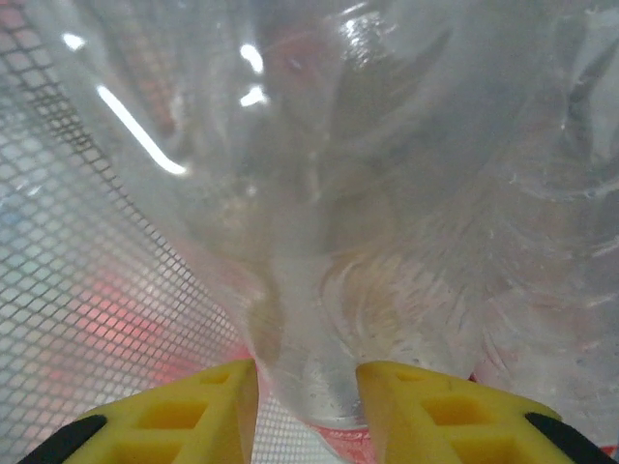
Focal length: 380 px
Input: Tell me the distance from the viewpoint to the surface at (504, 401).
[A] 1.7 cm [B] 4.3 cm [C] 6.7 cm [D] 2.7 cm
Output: [C] 6.7 cm
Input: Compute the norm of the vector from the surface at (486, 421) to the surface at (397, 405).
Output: 1.5 cm
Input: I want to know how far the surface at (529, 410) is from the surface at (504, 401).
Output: 0.4 cm
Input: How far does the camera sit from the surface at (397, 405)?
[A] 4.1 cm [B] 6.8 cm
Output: [B] 6.8 cm
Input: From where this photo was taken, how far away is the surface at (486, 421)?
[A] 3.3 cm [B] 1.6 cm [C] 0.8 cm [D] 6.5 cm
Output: [D] 6.5 cm
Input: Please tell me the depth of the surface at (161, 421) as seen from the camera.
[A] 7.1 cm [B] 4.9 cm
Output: [A] 7.1 cm
